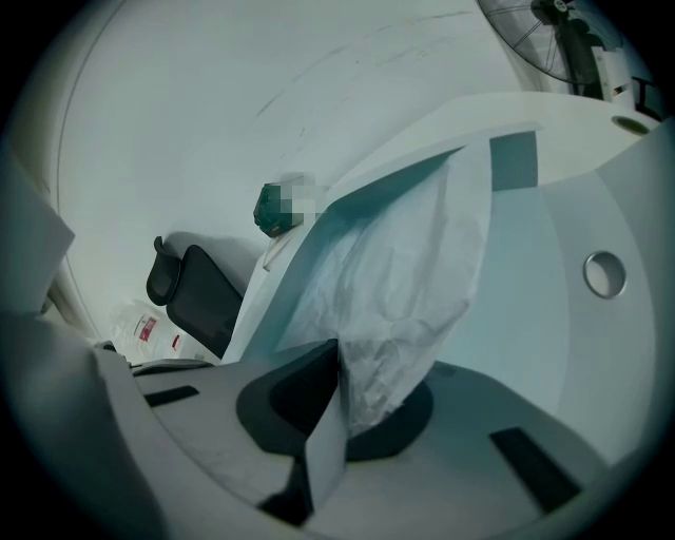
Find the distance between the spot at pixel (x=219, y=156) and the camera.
368 mm
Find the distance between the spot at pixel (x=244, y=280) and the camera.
665 mm
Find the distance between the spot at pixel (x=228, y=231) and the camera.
523 mm
